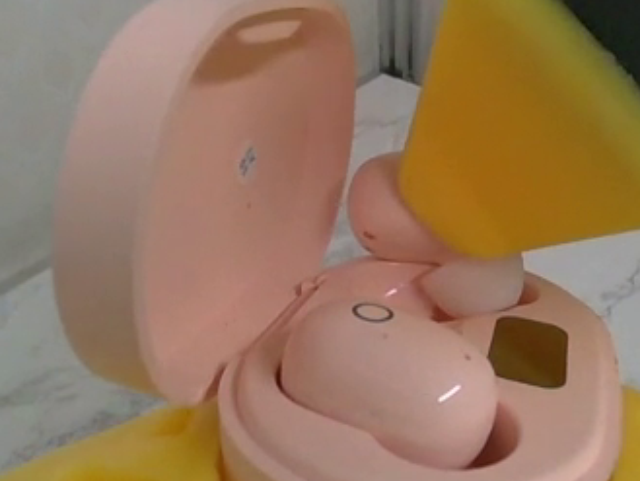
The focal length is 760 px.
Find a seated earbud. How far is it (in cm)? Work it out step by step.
Pixel: (370, 367)
Opposite edges: (292, 327), (491, 427)
Size in pixels = sqrt((491 - 292)^2 + (427 - 327)^2) = 223 px
Real size ≈ 2.1 cm
Depth = focal length * real size / size in pixels = 760 * 2.1 / 223 = 7.2 cm
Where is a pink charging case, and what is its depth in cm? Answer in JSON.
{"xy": [203, 182], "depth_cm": 7.9}
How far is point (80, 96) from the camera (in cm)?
55.0
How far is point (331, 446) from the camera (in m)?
0.062
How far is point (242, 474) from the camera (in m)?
0.064
